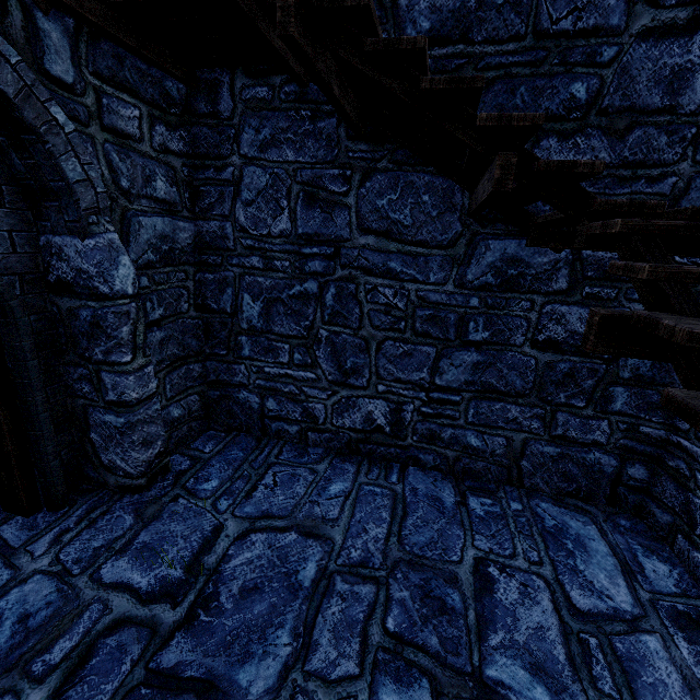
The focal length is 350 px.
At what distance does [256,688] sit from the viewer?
2389 millimetres

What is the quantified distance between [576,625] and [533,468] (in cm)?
177

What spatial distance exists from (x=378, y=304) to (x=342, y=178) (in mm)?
1508

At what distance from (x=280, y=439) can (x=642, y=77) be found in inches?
225

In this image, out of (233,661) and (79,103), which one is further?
(79,103)

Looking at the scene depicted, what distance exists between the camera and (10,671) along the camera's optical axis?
2.40 metres

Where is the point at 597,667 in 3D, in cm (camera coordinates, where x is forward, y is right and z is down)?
(264, 187, 240)

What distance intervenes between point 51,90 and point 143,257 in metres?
1.52

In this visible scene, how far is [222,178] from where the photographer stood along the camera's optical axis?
4.37 metres

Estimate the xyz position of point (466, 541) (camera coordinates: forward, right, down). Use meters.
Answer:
(3.69, 1.23, 2.02)

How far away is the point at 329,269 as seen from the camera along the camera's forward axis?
4.37 meters

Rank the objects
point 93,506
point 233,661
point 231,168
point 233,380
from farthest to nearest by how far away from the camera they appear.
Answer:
point 233,380, point 231,168, point 93,506, point 233,661

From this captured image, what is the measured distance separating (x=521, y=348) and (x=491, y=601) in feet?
8.39

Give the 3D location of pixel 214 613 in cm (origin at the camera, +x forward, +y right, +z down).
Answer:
(284, -110, 214)

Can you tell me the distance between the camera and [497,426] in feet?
14.5

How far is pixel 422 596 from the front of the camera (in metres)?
3.08

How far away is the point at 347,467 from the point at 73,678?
121 inches

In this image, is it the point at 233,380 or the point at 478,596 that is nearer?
the point at 478,596

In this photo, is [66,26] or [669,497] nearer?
[66,26]

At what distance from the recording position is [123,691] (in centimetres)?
233

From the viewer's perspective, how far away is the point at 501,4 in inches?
129

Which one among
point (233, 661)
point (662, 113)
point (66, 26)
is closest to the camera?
point (233, 661)

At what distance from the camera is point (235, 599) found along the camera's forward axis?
9.69ft
